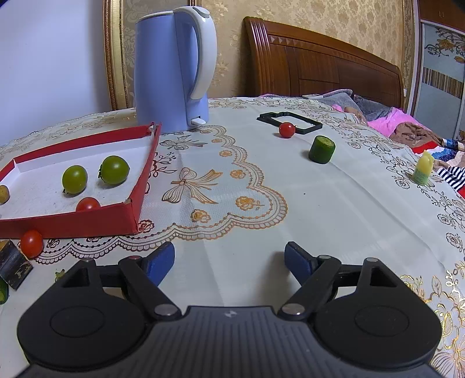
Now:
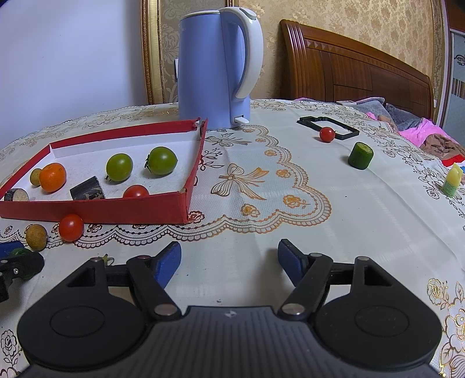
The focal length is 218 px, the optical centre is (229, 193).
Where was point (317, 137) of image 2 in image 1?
[277, 133]
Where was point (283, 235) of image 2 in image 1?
[234, 240]
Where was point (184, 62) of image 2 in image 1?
[140, 66]
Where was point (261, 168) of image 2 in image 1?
[215, 170]
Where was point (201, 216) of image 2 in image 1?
[151, 225]
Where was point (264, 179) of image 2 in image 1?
[217, 181]
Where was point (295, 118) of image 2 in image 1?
[255, 115]
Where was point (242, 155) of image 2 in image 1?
[196, 158]
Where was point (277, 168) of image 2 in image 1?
[232, 169]
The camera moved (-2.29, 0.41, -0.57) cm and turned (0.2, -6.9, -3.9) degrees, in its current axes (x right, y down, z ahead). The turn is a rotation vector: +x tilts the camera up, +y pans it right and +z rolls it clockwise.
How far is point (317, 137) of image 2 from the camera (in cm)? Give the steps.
Same point in image 1: (277, 133)
Lens distortion: too large to triangulate
Depth by eye ≈ 35.8 cm
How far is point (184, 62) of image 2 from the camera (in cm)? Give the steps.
Same point in image 1: (140, 66)
Lens distortion: too large to triangulate
Depth by eye ≈ 33.4 cm
